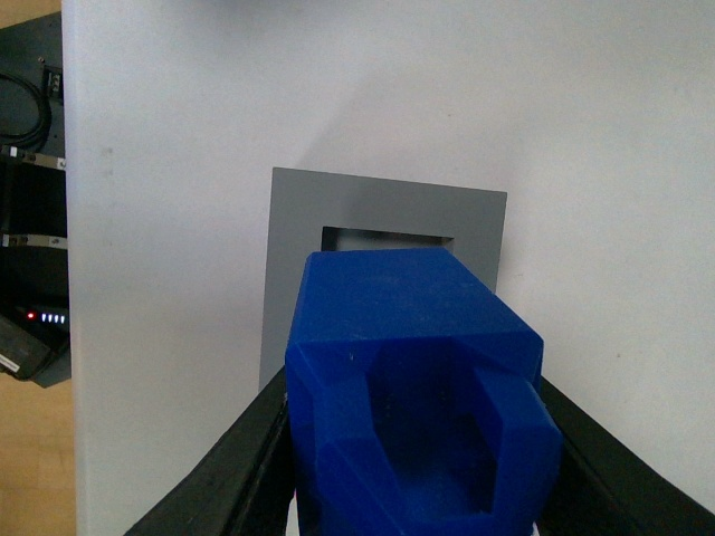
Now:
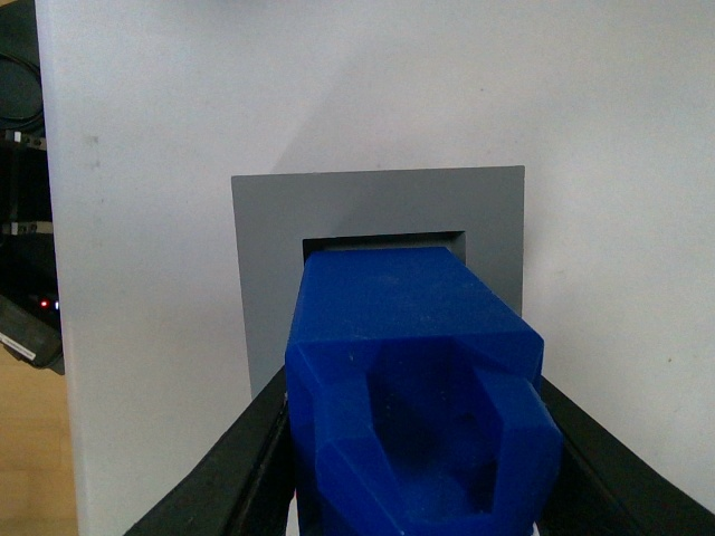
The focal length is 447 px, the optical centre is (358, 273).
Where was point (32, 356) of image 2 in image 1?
[16, 368]
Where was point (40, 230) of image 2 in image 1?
[31, 243]
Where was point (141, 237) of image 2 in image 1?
[148, 237]
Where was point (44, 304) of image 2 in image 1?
[30, 316]
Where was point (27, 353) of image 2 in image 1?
[11, 365]
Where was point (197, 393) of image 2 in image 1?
[194, 381]
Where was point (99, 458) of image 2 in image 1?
[102, 441]
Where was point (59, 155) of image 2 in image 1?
[77, 164]
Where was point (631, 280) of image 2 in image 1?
[585, 283]
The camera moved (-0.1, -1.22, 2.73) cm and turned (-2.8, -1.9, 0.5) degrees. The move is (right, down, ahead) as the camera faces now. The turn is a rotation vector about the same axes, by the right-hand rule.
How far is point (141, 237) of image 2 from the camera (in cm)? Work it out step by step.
Same point in image 1: (148, 237)
Lens distortion: small
Without the rotation = (148, 237) rotated by (2.8, 1.9, -0.5) degrees = (164, 217)
Parallax in x = 164 − 141 = 23 px
Pixels from centre = 164 − 358 = -194 px
Depth = (focal length × move right − pixels from centre × move ahead) / parallax = (447 × (-0.1) − (-194) × 2.73) / 23 = (-44.7 − (-529.62)) / 23 = 484.92 / 23 = 21.1 cm
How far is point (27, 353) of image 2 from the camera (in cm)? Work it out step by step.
Same point in image 1: (11, 365)
Lens distortion: small
Without the rotation = (11, 365) rotated by (2.8, 1.9, -0.5) degrees = (38, 343)
Parallax in x = 38 − 27 = 11 px
Pixels from centre = 38 − 358 = -320 px
Depth = (focal length × move right − pixels from centre × move ahead) / parallax = (447 × (-0.1) − (-320) × 2.73) / 11 = (-44.7 − (-873.6)) / 11 = 828.9 / 11 = 75.4 cm
